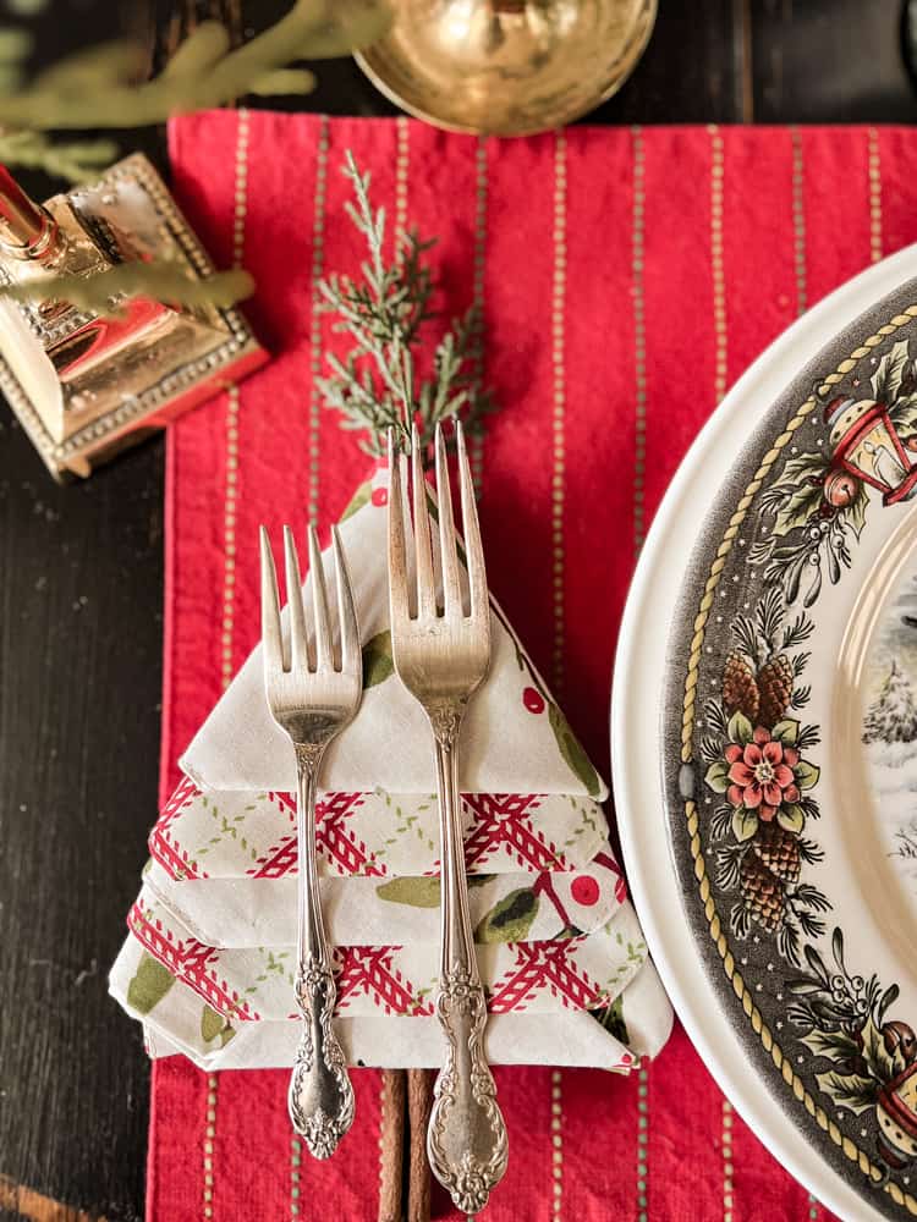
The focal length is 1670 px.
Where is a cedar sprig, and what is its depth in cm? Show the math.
Location: (396, 337)
Endpoints: (350, 154), (423, 445)
Apparent size = √((423 - 350)² + (445 - 154)²) = 300 px
Real size ≈ 8.2 cm
Distance from the camera = focal length × real size / apparent size = 1670 × 8.2 / 300 = 45.6 cm
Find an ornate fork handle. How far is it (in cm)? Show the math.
Location: (460, 1018)
Endpoints: (445, 710), (471, 1212)
Apparent size = √((471 - 445)² + (1212 - 710)²) = 503 px
Real size ≈ 12.6 cm
Distance from the camera = focal length × real size / apparent size = 1670 × 12.6 / 503 = 41.8 cm
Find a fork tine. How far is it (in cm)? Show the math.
Location: (472, 530)
Endpoints: (457, 420), (479, 614)
Apparent size = √((479 - 457)² + (614 - 420)²) = 195 px
Real size ≈ 4.9 cm
Distance from the camera = focal length × real size / apparent size = 1670 × 4.9 / 195 = 42.0 cm
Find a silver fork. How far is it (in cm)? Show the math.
Location: (444, 699)
Endpoints: (438, 430), (475, 1212)
Apparent size = √((475 - 438)² + (1212 - 430)²) = 783 px
Real size ≈ 19.6 cm
Distance from the camera = focal length × real size / apparent size = 1670 × 19.6 / 783 = 41.8 cm
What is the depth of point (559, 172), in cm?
47.3
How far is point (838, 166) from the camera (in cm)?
47.2
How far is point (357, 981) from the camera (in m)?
0.42
